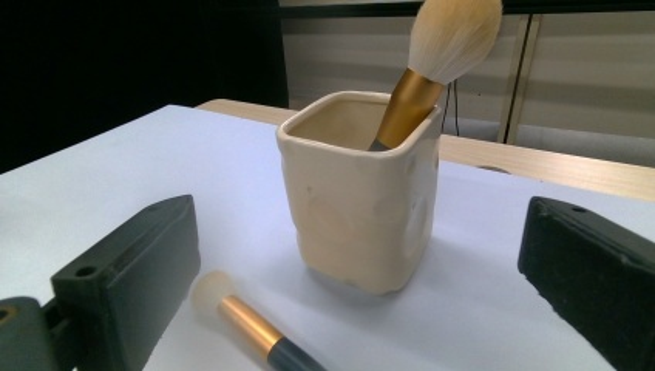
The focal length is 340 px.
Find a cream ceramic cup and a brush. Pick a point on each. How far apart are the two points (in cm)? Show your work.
Cream ceramic cup: at (360, 192), depth ≈ 17.3 cm
Brush: at (456, 27), depth ≈ 16.1 cm
Gap across the image ≈ 9.2 cm
Depth gap = 17.3 − 16.1 = 1.2 cm
Total distance = √(gap across the image² + depth gap²) = √(9.2² + 1.2²) = 9.3 cm
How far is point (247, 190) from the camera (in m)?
0.342
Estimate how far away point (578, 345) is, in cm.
17.9
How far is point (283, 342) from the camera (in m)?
0.182
